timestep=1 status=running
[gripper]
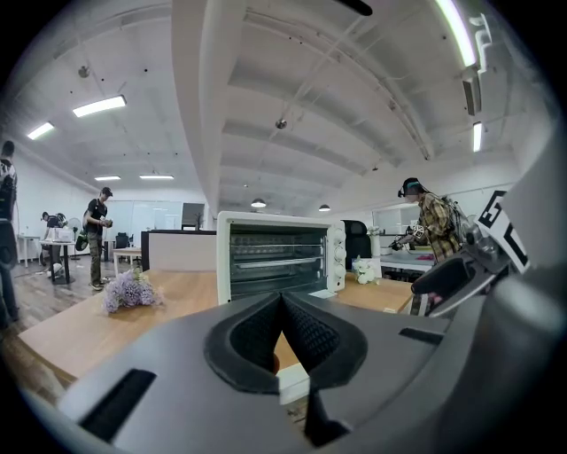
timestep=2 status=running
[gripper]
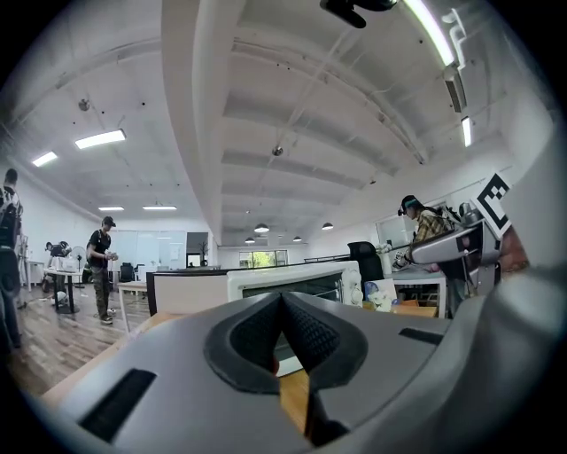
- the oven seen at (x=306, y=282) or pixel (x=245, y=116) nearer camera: the oven seen at (x=306, y=282)
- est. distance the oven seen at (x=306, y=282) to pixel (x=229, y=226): 6.06 m
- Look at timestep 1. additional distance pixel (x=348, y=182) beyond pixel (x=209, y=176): 3.26 m
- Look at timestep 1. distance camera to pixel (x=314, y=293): 0.40 m
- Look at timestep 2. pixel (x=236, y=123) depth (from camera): 2.25 m
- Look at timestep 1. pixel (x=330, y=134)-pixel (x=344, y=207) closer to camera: pixel (x=330, y=134)
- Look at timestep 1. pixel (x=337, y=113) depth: 2.31 m
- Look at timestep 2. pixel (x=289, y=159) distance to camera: 3.54 m
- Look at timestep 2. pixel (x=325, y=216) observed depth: 6.70 m
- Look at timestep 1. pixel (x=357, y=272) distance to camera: 0.58 m
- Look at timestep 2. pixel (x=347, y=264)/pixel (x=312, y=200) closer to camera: pixel (x=347, y=264)
